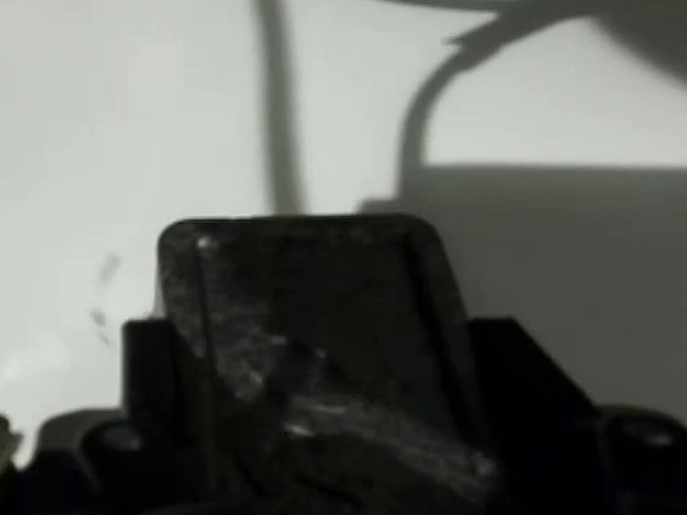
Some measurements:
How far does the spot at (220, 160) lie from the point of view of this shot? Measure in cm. about 32.1 cm
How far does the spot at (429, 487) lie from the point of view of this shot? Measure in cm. about 14.4 cm
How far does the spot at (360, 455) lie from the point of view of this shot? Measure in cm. about 14.7 cm
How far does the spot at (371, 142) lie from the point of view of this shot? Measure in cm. about 33.5 cm
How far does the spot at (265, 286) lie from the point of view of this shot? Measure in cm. about 16.4 cm
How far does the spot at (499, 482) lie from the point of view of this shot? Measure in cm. about 14.5 cm
